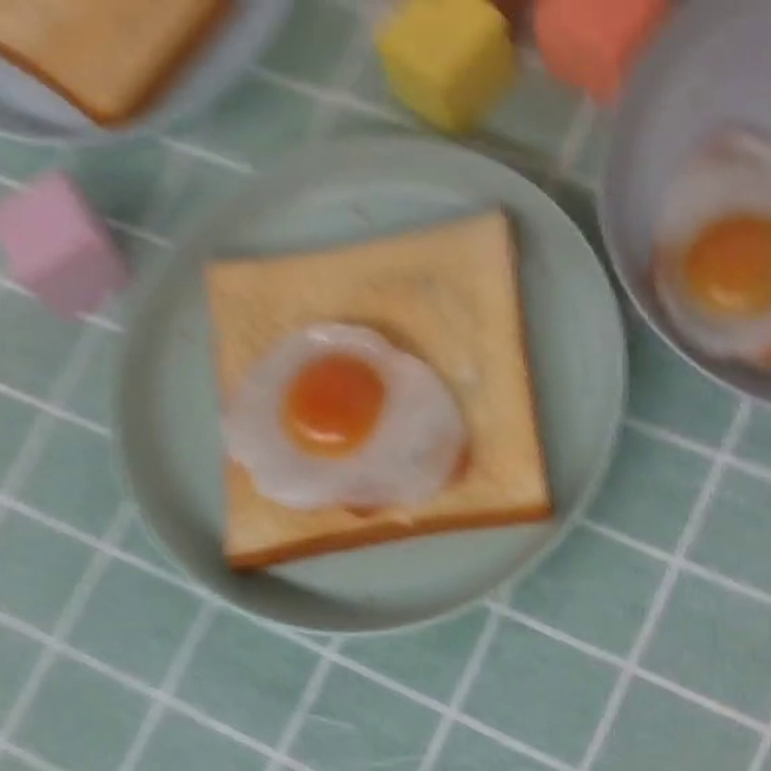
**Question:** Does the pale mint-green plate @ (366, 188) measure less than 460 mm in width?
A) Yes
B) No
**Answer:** A

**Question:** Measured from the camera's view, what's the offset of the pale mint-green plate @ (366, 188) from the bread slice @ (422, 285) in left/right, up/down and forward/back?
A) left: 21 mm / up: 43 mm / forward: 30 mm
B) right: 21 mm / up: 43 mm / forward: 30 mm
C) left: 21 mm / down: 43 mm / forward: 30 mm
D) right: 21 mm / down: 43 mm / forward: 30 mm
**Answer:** A

